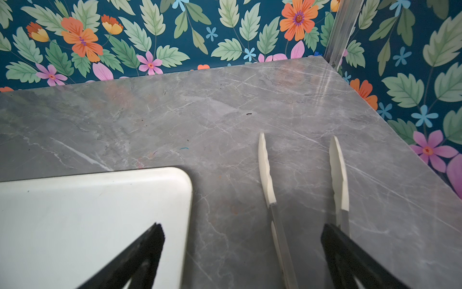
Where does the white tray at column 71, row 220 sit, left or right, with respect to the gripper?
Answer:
left
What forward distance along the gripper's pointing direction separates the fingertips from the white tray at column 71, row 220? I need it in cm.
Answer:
6.3 cm
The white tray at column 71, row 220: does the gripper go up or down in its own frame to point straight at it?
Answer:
down
